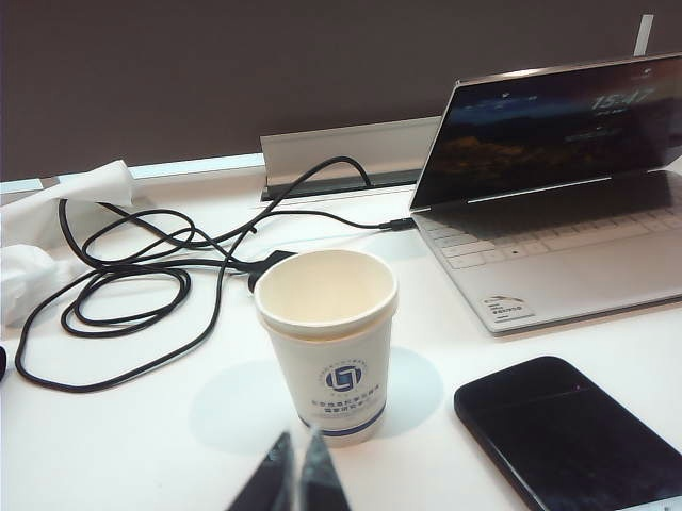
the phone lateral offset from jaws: Right 12.4 cm.
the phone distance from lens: 25.6 cm.
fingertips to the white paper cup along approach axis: 11.1 cm.
